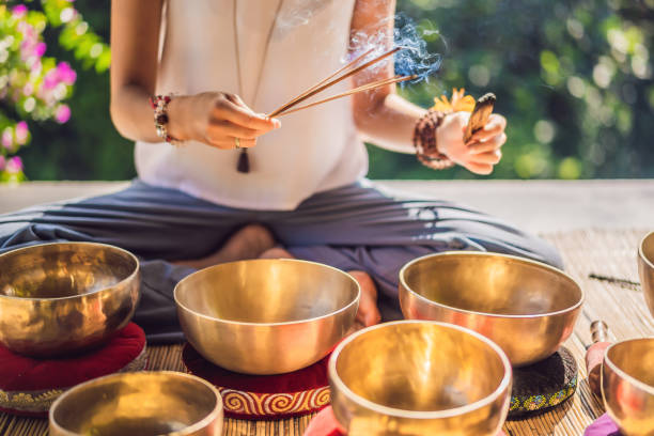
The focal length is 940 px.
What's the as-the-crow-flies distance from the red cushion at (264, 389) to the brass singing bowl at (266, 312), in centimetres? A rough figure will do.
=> Best guess: 17 cm.
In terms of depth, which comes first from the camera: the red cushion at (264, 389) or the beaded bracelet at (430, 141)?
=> That would be the red cushion.
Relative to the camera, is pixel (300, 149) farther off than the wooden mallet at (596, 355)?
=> Yes.
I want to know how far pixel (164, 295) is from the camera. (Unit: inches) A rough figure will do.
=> Close to 49 in.
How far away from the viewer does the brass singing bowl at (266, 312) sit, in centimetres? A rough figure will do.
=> Its depth is about 115 cm.
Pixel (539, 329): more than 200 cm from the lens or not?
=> No.
